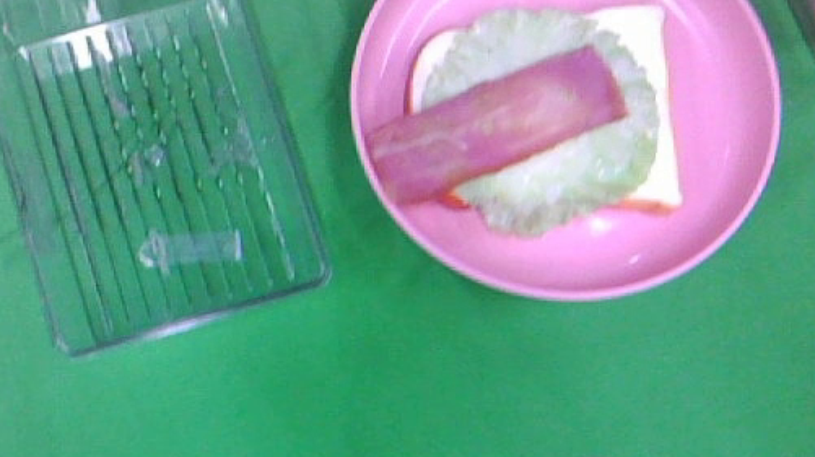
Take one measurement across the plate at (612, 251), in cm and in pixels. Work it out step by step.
True span ≈ 20.9 cm
Endpoints: (353, 129), (778, 129)
Span in pixels = 778 - 353 = 425 px
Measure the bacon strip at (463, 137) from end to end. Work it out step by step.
True span ≈ 12.6 cm
Endpoints: (377, 174), (611, 74)
Span in pixels = √((611 - 377)² + (174 - 74)²) = 254 px
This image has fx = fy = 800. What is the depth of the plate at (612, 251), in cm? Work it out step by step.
Distance from the camera = focal length · true span / span in pixels = 800 · 20.9 / 425 = 39.3 cm
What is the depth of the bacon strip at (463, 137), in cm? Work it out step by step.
Distance from the camera = focal length · true span / span in pixels = 800 · 12.6 / 254 = 39.7 cm
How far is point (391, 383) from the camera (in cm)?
41.7
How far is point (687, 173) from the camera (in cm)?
41.9
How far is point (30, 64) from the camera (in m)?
0.439
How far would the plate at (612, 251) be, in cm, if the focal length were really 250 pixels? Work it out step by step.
Distance from the camera = focal length · true span / span in pixels = 250 · 20.9 / 425 = 12.3 cm
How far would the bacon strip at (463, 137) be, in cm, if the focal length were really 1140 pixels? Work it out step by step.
Distance from the camera = focal length · true span / span in pixels = 1140 · 12.6 / 254 = 56.6 cm
